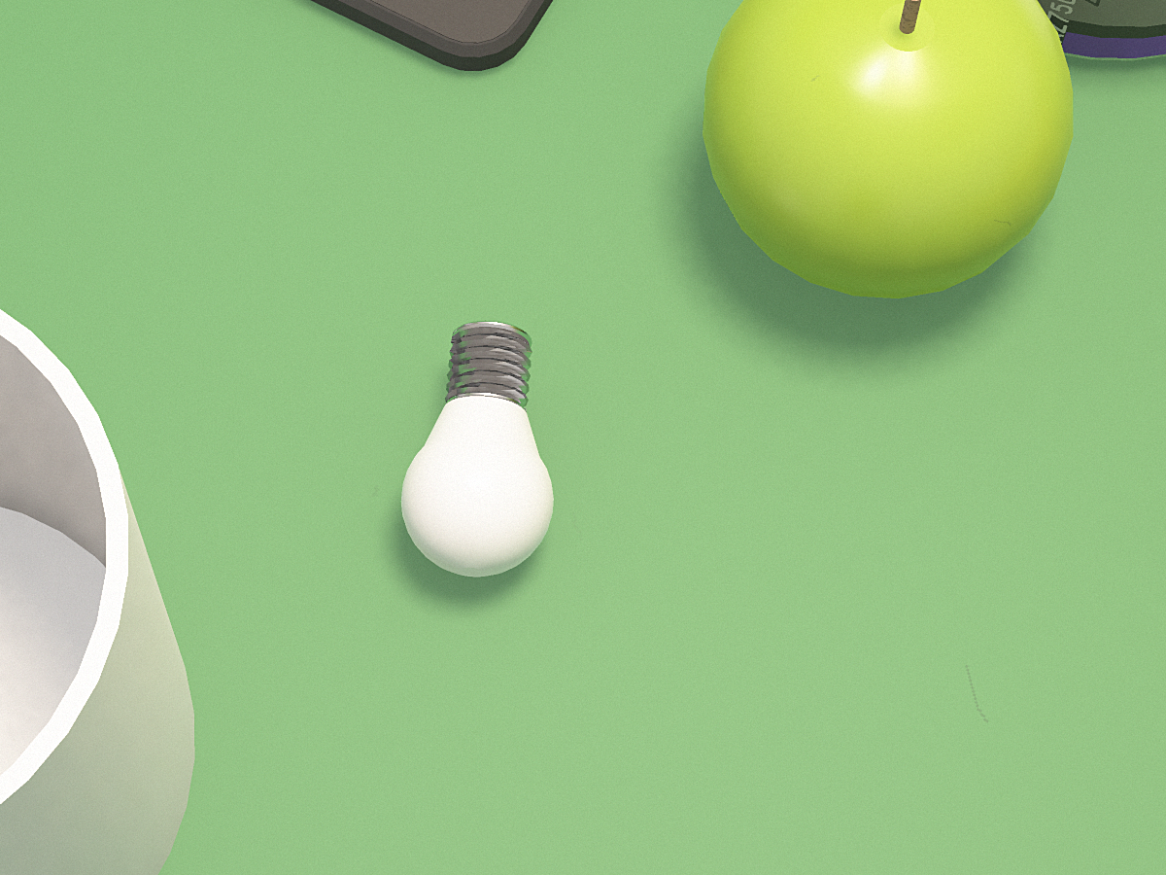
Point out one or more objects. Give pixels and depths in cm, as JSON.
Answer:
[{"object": "bulb", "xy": [480, 461], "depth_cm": 48.4}]

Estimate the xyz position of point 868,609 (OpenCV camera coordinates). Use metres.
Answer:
(0.048, 0.029, 0.502)

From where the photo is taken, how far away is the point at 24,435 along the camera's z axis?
461mm

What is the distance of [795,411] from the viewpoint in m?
0.515

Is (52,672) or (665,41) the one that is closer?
(52,672)

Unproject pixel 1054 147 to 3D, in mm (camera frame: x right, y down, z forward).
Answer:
(77, -47, 490)

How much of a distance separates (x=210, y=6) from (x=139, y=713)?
0.531 feet

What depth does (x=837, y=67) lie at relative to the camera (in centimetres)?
47.8

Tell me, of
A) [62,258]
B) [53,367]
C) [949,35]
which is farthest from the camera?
[62,258]

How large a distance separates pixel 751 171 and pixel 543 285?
0.052 metres

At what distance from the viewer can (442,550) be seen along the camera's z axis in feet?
1.596

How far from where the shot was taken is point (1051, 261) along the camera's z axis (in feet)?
1.730

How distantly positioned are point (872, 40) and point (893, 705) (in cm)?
10.9

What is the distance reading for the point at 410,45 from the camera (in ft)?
1.766

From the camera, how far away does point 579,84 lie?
539 millimetres

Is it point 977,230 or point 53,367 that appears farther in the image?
point 977,230

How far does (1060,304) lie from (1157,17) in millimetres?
53

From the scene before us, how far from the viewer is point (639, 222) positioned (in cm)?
52.9
